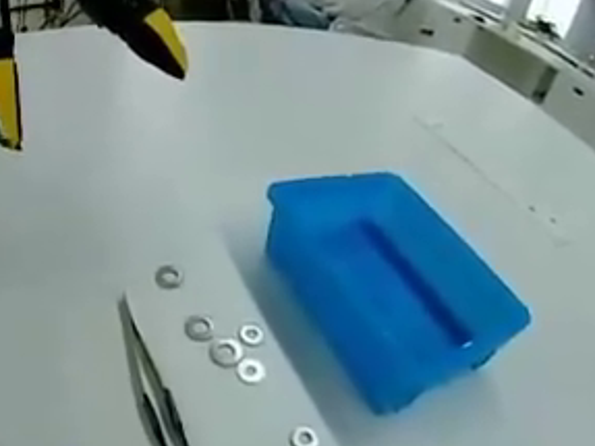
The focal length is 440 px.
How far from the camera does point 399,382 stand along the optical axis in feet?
0.700

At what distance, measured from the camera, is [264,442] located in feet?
0.685

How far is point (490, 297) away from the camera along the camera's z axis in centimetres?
28.1

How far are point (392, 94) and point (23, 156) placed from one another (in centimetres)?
56.1

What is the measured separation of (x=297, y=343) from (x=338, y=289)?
48mm

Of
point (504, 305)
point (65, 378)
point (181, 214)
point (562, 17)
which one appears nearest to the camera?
point (65, 378)

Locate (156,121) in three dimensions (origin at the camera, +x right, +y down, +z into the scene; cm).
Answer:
(-15.1, -11.3, 45.1)

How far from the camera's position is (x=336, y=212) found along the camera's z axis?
0.347 meters

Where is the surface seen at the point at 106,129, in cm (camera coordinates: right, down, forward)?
(-19.6, -10.1, 41.9)

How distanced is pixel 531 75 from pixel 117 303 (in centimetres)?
342.9

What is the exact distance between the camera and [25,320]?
0.227m

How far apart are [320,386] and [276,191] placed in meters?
0.132

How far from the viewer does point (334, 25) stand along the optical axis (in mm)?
2150

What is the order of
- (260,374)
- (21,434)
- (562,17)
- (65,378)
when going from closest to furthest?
(21,434) → (65,378) → (260,374) → (562,17)

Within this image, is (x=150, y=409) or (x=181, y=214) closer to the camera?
(x=150, y=409)

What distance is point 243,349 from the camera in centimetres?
25.4

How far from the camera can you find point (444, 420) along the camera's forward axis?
0.244 meters

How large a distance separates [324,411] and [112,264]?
170 mm

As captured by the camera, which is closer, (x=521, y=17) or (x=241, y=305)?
(x=241, y=305)

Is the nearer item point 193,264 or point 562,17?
point 193,264

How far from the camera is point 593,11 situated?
483.9cm

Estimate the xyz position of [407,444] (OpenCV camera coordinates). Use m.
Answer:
(0.064, 0.127, 0.225)

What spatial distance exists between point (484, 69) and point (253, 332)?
3.289 meters
